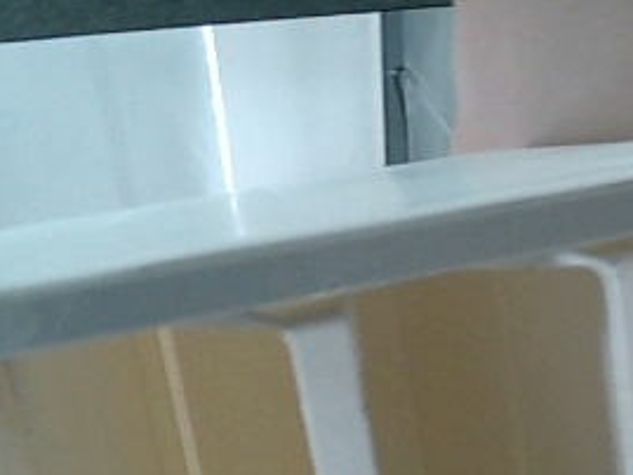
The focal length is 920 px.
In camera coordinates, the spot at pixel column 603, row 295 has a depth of 19cm.
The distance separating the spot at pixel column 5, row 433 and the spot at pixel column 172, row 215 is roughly 16cm.
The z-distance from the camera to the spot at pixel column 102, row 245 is 23cm.
